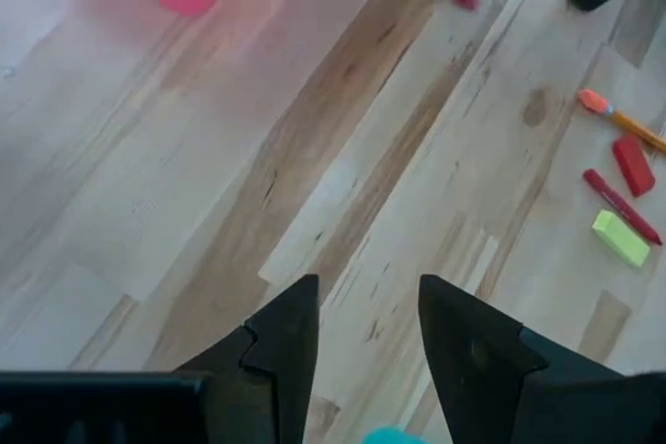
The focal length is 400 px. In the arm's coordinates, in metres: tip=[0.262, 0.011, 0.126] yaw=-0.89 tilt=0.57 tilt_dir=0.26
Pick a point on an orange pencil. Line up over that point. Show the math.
Orange pencil: pixel (592, 100)
Where the gripper would land: (297, 293)
Offset right in the image ≈ 0.235 m
Offset up in the image ≈ 0.152 m
Image right, in the arm's axes = (cos(yaw), sin(yaw)) = (cos(-0.89), sin(-0.89)) = (0.629, -0.777)
Image up, in the arm's axes = (-sin(yaw), cos(yaw)) = (0.777, 0.629)
Move = offset right * image right + offset up * image up = 0.235 * (0.629, -0.777) + 0.152 * (0.777, 0.629) = (0.266, -0.087) m
New position = tip + move = (0.262, 0.011) + (0.266, -0.087) = (0.528, -0.076) m
Length of the move = sqrt(0.266^2 + (-0.087)^2) = 0.280 m
Lined up already (within 0.02 m)? 0.280 >= 0.02, so no
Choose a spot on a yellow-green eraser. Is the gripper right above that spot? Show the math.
Yellow-green eraser: pixel (620, 238)
Where the gripper would land: (297, 293)
Offset right in the image ≈ 0.255 m
Offset up in the image ≈ 0.041 m
Image right, in the arm's axes = (cos(yaw), sin(yaw)) = (cos(-0.89), sin(-0.89)) = (0.629, -0.777)
Image up, in the arm's axes = (-sin(yaw), cos(yaw)) = (0.777, 0.629)
Move = offset right * image right + offset up * image up = 0.255 * (0.629, -0.777) + 0.041 * (0.777, 0.629) = (0.192, -0.172) m
New position = tip + move = (0.262, 0.011) + (0.192, -0.172) = (0.454, -0.161) m
Length of the move = sqrt(0.192^2 + (-0.172)^2) = 0.258 m
Lined up (within 0.02 m)? 0.258 >= 0.02, so no
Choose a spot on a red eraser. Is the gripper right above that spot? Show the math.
Red eraser: pixel (628, 152)
Where the gripper would land: (297, 293)
Offset right in the image ≈ 0.268 m
Offset up in the image ≈ 0.112 m
Image right, in the arm's axes = (cos(yaw), sin(yaw)) = (cos(-0.89), sin(-0.89)) = (0.629, -0.777)
Image up, in the arm's axes = (-sin(yaw), cos(yaw)) = (0.777, 0.629)
Move = offset right * image right + offset up * image up = 0.268 * (0.629, -0.777) + 0.112 * (0.777, 0.629) = (0.256, -0.138) m
New position = tip + move = (0.262, 0.011) + (0.256, -0.138) = (0.518, -0.127) m
Length of the move = sqrt(0.256^2 + (-0.138)^2) = 0.291 m
Lined up (within 0.02 m)? 0.291 >= 0.02, so no
